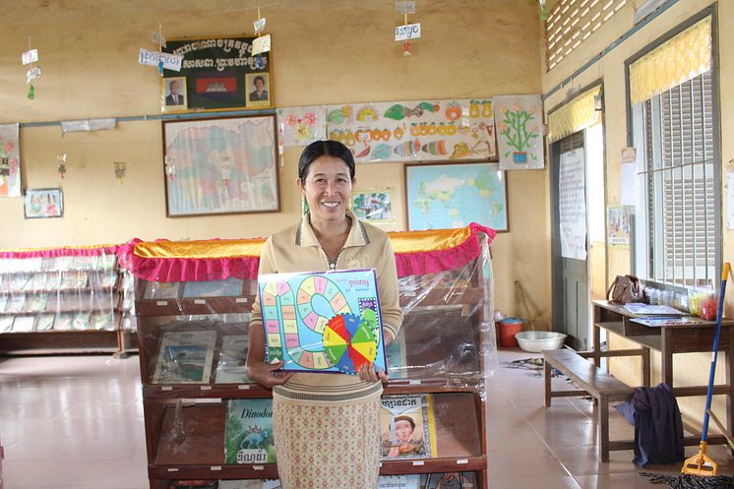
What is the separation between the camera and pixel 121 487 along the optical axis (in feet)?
11.0

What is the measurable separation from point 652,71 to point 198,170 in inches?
197

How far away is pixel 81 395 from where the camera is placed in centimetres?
533

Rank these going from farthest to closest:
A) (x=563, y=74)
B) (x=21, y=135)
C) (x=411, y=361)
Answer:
1. (x=21, y=135)
2. (x=563, y=74)
3. (x=411, y=361)

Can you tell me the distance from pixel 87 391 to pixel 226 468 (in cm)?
323

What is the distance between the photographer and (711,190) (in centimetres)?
380

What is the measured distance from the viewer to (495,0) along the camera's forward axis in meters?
6.90

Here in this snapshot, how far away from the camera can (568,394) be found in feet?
15.1

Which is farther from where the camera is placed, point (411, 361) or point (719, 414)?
point (719, 414)

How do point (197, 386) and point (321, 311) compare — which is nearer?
point (321, 311)

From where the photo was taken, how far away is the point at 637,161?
15.1 feet

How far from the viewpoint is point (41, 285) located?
682 centimetres

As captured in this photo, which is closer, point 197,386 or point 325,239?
point 325,239

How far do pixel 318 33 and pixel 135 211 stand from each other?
3109 mm

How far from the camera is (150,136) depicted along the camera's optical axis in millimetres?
7148

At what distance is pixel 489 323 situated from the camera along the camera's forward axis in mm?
2896

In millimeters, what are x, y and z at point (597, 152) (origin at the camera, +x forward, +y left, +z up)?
(5895, -2325, 922)

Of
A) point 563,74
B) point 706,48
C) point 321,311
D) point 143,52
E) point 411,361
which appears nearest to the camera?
point 321,311

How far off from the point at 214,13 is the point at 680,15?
520 cm

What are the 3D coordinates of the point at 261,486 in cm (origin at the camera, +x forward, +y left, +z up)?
(295, 53, -122)

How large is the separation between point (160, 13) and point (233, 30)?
0.95 meters

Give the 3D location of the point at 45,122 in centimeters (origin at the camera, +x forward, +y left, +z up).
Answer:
(725, 398, 151)

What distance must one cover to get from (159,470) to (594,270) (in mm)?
4362
